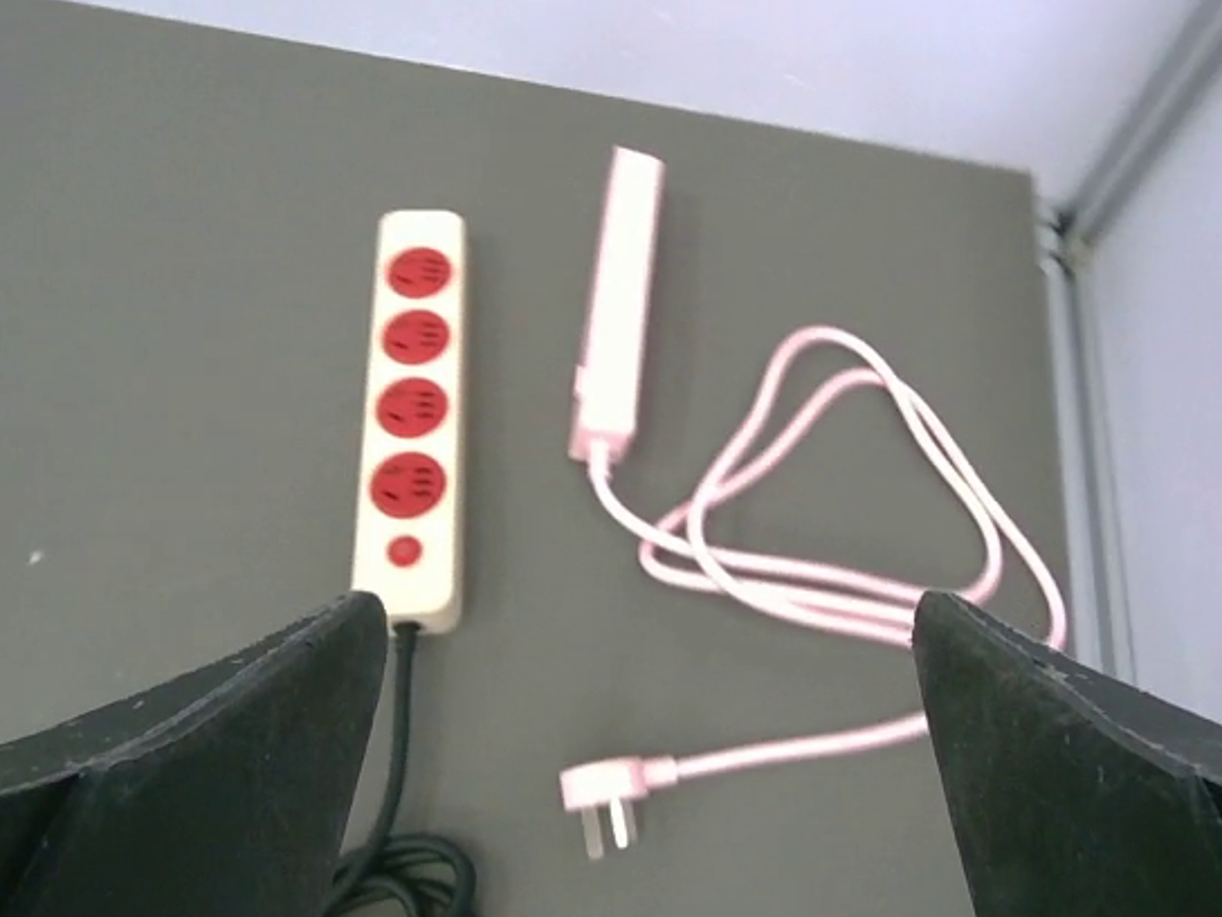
(1) To make the pink strip at (618, 300) bump the cream power strip at (409, 443) by a sideways shove, should the shove go leftward or rightward, as the camera sees it?
(A) rightward (B) leftward
Solution: (B) leftward
(2) Scanning the photo from the right edge inward, does the pink strip at (618, 300) show up earlier than the cream power strip at (409, 443)?
(A) yes (B) no
Solution: (A) yes
